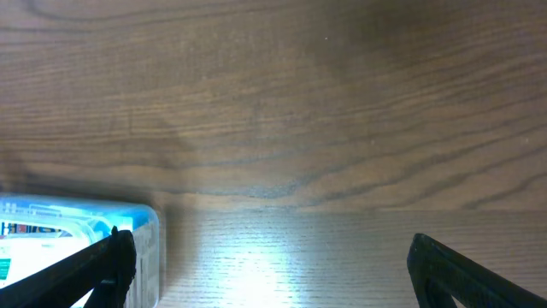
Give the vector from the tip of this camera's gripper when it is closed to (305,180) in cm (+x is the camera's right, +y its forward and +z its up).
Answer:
(3.2, 16.2, 0.9)

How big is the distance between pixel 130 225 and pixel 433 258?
0.242 meters

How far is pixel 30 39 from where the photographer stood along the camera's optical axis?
319 millimetres

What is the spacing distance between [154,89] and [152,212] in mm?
128

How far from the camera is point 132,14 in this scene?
29.0 centimetres

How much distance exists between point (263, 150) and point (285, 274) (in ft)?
0.394

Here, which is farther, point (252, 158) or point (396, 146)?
point (252, 158)

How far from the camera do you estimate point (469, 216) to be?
22.8 cm

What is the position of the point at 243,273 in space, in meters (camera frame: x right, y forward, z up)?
(-0.027, 0.273, -0.119)

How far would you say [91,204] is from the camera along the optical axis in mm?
287

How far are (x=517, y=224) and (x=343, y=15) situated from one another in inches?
8.87

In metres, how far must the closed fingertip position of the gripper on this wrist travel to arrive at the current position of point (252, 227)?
0.179

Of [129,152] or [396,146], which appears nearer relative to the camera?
[396,146]

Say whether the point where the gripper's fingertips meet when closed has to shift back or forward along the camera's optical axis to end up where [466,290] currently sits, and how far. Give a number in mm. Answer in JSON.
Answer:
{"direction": "back", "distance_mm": 26}

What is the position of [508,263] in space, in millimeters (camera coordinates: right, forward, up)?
(192, 223, -90)

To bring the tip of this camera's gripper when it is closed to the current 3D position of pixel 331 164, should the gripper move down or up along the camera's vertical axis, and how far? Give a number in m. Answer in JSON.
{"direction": "up", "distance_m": 0.024}

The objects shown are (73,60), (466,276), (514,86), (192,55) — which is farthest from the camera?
(73,60)

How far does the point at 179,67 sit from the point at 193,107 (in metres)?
0.044

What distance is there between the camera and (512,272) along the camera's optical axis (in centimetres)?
22.2

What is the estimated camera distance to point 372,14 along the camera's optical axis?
9.46 inches

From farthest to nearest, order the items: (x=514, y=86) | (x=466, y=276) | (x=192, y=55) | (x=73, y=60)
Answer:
(x=73, y=60)
(x=192, y=55)
(x=514, y=86)
(x=466, y=276)

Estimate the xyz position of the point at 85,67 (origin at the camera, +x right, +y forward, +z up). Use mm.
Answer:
(-205, 305, 95)

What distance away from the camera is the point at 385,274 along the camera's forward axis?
0.801 ft

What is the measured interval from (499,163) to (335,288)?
17.4 centimetres

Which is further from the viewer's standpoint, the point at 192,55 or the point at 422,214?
the point at 192,55

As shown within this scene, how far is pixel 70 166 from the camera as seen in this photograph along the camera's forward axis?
313 mm

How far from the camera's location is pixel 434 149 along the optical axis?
23.3cm
